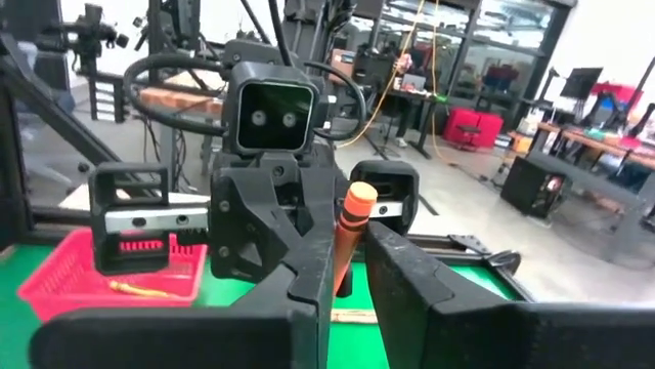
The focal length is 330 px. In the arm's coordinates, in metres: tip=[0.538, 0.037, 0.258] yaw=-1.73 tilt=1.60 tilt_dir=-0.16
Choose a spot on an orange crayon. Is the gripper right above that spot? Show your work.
Orange crayon: at (360, 200)
Going straight down, the gripper lands at: (356, 238)
Gap right in the picture ≈ -0.003 m
Gap up in the picture ≈ -0.007 m (as if seen from straight overhead; perspective puts the point's pixel above the landing spot)
Picture right, in the arm's axes = (cos(yaw), sin(yaw)) = (cos(-1.73), sin(-1.73)) = (-0.159, -0.987)
Picture up, in the arm's axes = (-sin(yaw), cos(yaw)) = (0.987, -0.159)
Move = gap right × picture right + gap up × picture up = -0.003 × (-0.159, -0.987) + (-0.007) × (0.987, -0.159) = (-0.006, 0.004) m
Target = tip + move = (0.538, 0.037) + (-0.006, 0.004) = (0.532, 0.041) m
Length of the move = √((-0.006)² + 0.004²) = 0.007 m
Lined up (within 0.02 m)? 0.007 < 0.02, so yes
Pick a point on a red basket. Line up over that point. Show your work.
Red basket: at (48, 291)
Going straight down, the gripper lands at: (356, 238)
Gap right in the picture ≈ -0.253 m
Gap up in the picture ≈ 0.181 m (as if seen from straight overhead; perspective puts the point's pixel below the landing spot)
Picture right, in the arm's axes = (cos(yaw), sin(yaw)) = (cos(-1.73), sin(-1.73)) = (-0.159, -0.987)
Picture up, in the arm's axes = (-sin(yaw), cos(yaw)) = (0.987, -0.159)
Move = gap right × picture right + gap up × picture up = -0.253 × (-0.159, -0.987) + 0.181 × (0.987, -0.159) = (0.219, 0.221) m
Target = tip + move = (0.538, 0.037) + (0.219, 0.221) = (0.757, 0.258) m
Length of the move = √(0.219² + 0.221²) = 0.311 m
Lined up before the move (within 0.02 m)? 0.311 ≥ 0.02, so no
